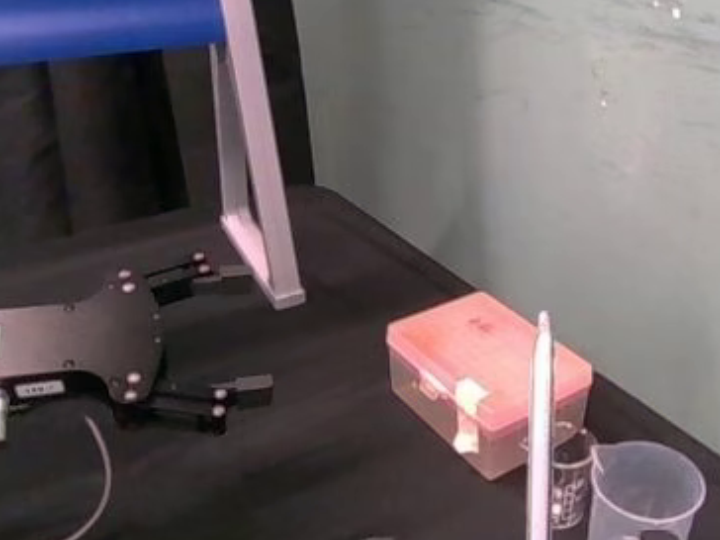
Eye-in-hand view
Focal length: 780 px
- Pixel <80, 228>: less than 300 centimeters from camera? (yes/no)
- Yes.
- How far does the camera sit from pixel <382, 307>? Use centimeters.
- Pixel <382, 307> appears at a camera distance of 64.8 centimeters.
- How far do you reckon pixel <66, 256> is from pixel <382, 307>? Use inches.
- The distance from pixel <66, 256> to pixel <382, 307> is 12.1 inches.
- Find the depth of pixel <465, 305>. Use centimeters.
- The camera is separated from pixel <465, 305> by 53.9 centimeters.
